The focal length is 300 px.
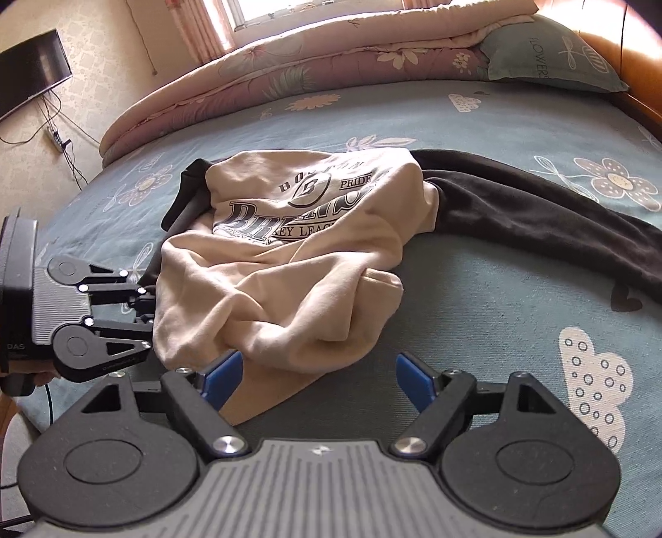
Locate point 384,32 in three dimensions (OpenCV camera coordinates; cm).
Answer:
(18.5, -71.9, 65.2)

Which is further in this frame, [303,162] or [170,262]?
[303,162]

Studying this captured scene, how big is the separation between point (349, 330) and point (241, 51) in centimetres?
102.5

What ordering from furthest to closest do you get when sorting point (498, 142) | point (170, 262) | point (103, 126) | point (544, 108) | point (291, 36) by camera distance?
point (103, 126)
point (291, 36)
point (544, 108)
point (498, 142)
point (170, 262)

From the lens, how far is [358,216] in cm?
24.5

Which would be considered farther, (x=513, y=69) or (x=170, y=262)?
(x=513, y=69)

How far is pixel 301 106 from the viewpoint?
0.716 metres

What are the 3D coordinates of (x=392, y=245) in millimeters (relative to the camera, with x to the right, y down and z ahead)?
(62, -33, 259)

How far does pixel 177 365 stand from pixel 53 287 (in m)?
0.136

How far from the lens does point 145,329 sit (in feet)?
0.757

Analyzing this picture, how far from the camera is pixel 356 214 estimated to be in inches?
9.64

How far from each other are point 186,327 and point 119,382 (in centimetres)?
14.5

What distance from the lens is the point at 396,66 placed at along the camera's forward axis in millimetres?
699

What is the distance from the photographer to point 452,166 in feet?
1.021

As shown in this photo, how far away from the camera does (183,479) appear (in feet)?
0.144

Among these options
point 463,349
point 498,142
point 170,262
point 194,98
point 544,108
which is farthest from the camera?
point 194,98

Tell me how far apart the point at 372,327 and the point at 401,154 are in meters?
0.208

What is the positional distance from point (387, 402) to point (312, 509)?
0.551 ft

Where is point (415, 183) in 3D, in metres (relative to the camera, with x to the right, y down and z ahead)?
(0.087, -0.091, 0.260)

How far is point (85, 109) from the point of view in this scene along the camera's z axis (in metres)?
1.374

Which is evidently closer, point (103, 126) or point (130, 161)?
point (130, 161)

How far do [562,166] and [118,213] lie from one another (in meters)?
0.846

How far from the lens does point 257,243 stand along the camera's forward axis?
280 millimetres
